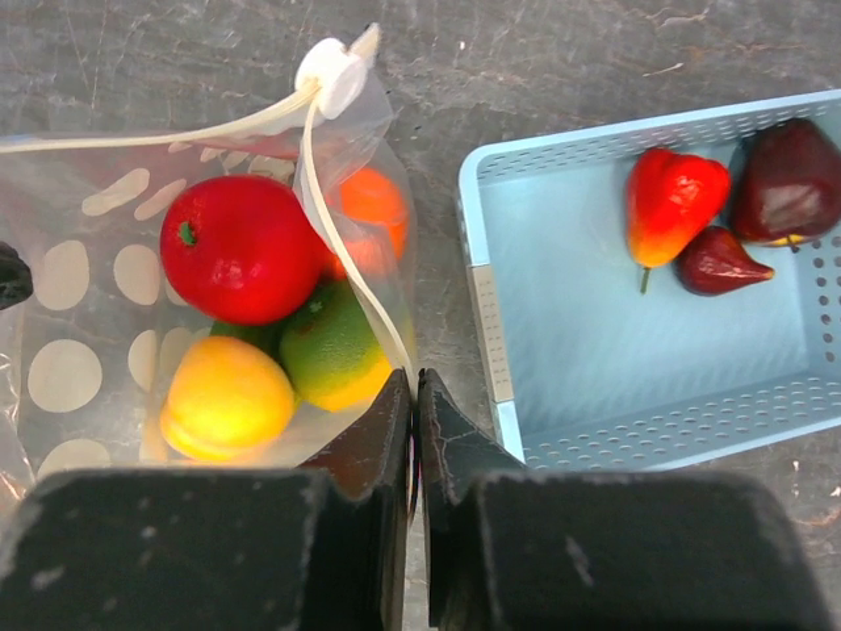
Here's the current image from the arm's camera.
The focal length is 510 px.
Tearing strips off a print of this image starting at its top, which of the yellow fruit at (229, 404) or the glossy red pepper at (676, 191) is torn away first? the glossy red pepper
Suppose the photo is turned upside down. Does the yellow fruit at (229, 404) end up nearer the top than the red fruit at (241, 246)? yes
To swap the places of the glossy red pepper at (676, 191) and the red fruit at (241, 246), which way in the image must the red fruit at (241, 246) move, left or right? right
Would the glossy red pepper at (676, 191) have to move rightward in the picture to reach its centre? no
